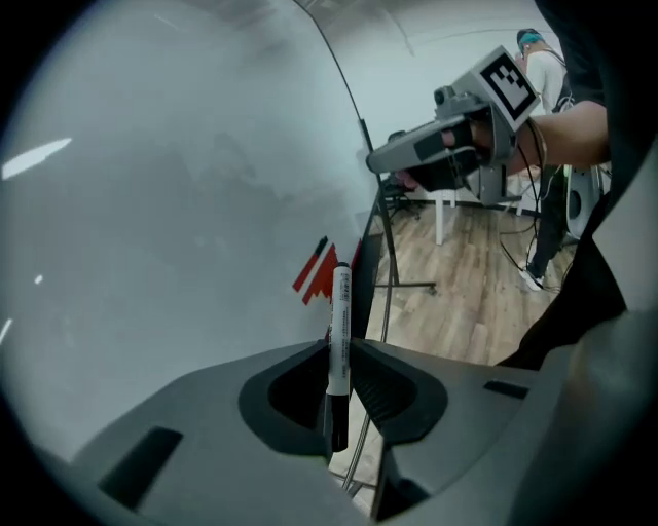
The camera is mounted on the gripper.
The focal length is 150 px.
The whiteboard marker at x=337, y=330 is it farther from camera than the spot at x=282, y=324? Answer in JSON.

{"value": false}

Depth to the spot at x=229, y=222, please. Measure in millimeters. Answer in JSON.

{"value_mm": 98}

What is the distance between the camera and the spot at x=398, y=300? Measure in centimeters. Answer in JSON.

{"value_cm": 109.3}

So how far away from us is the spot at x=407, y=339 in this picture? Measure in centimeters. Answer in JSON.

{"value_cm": 85.9}

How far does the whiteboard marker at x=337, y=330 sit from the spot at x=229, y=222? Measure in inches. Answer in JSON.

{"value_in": 4.4}

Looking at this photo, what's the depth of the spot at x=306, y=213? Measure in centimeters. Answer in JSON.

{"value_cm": 18.0}

